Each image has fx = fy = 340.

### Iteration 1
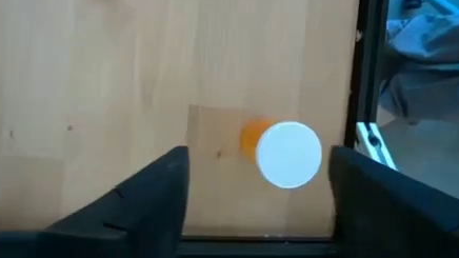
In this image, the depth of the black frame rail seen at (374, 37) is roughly 31.4 cm.

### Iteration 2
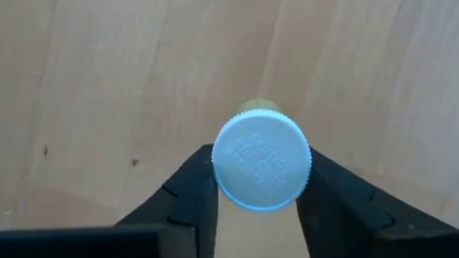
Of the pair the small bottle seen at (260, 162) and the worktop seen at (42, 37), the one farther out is the worktop.
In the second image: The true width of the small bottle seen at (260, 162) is 2.5 cm.
